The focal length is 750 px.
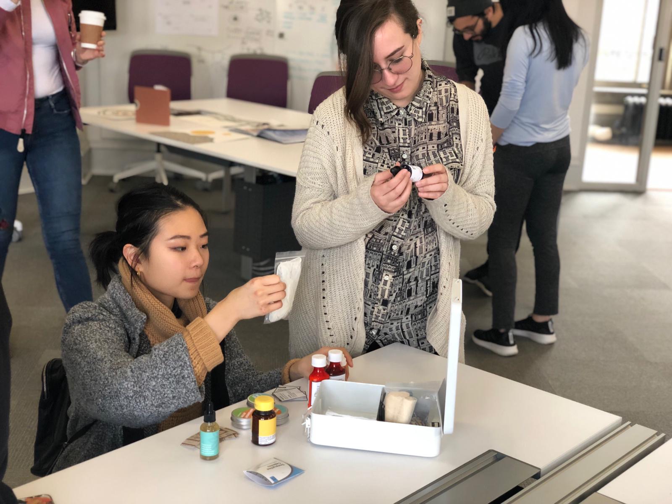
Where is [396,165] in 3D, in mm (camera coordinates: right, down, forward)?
(130, -185, 1613)

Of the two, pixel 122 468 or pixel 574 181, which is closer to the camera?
pixel 122 468

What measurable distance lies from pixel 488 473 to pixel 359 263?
0.64 metres

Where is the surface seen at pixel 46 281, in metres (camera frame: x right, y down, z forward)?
(-1.52, 0.15, 3.96)

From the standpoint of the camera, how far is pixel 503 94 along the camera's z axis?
3082mm

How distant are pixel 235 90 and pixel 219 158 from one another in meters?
2.29

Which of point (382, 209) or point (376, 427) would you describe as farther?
point (382, 209)

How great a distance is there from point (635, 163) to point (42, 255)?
4878mm

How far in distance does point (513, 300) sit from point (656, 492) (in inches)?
85.5

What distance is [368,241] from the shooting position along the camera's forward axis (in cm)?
181

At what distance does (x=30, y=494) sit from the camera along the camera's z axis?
1155 millimetres

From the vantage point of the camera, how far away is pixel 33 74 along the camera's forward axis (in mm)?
2547

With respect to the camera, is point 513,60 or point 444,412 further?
point 513,60

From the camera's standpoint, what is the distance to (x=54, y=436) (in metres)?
1.57

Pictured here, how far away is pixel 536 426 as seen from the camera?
1.46 meters

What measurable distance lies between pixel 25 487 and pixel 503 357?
8.34ft

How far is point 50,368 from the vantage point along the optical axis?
1.56 metres

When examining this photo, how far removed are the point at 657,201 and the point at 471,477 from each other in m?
5.57

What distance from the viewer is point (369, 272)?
1.81 metres

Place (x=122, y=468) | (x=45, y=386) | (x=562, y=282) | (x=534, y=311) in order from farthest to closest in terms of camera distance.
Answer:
(x=562, y=282) > (x=534, y=311) > (x=45, y=386) > (x=122, y=468)

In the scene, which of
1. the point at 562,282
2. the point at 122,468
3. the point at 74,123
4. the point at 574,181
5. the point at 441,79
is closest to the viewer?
the point at 122,468

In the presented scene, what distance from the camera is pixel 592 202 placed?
20.3 ft

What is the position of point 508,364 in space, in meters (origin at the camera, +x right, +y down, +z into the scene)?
(0.76, 0.49, 3.32)
